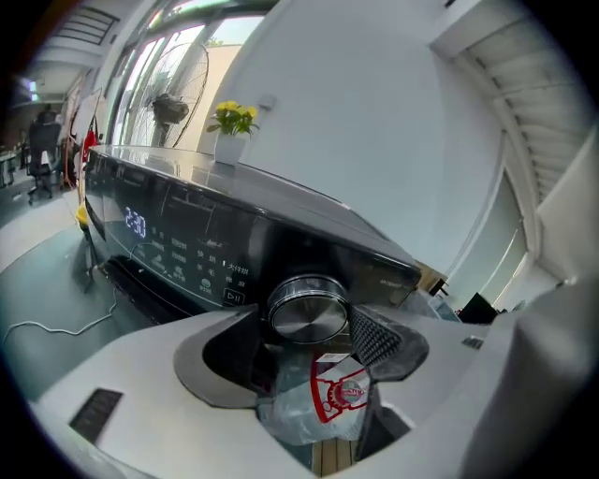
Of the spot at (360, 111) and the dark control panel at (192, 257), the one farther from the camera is the spot at (360, 111).
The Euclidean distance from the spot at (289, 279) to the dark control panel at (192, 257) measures 77 mm.
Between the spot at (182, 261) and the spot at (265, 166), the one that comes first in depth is the spot at (182, 261).
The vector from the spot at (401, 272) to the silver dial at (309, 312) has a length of 87 mm.
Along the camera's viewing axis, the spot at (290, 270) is 99 mm out.
